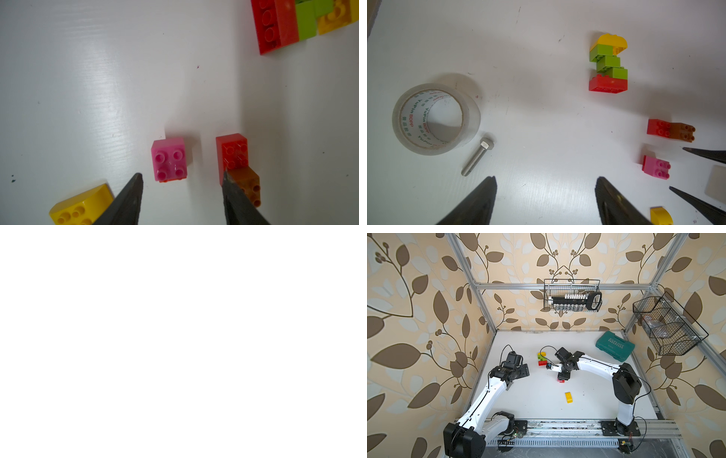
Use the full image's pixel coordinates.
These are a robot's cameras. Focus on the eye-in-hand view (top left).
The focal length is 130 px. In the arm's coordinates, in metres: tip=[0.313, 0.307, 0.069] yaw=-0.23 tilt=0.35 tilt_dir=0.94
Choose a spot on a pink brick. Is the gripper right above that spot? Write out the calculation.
Pink brick: at (169, 158)
Spot straight below the gripper: (178, 164)
Error right in the picture ≈ -0.007 m
Error up in the picture ≈ 0.005 m
Picture right, in the arm's axes = (cos(yaw), sin(yaw)) = (cos(-0.23), sin(-0.23)) = (0.974, -0.228)
Picture up, in the arm's axes = (-sin(yaw), cos(yaw)) = (0.228, 0.974)
Move = error right × picture right + error up × picture up = -0.007 × (0.974, -0.228) + 0.005 × (0.228, 0.974) = (-0.006, 0.006) m
New position = tip + move = (0.313, 0.307) + (-0.006, 0.006) = (0.307, 0.313) m
Distance to move = √((-0.006)² + 0.006²) = 0.008 m
Lined up (within 0.02 m)? 0.008 < 0.02, so yes
